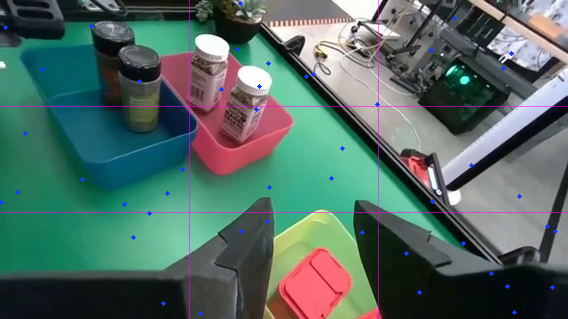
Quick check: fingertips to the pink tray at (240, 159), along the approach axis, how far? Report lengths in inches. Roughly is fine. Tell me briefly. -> 10 in more.
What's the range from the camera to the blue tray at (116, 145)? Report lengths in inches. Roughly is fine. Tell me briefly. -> Approximately 14 in.
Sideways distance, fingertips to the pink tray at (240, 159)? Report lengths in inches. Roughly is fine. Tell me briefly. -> Approximately 3 in to the left.
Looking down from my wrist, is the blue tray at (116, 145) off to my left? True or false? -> True
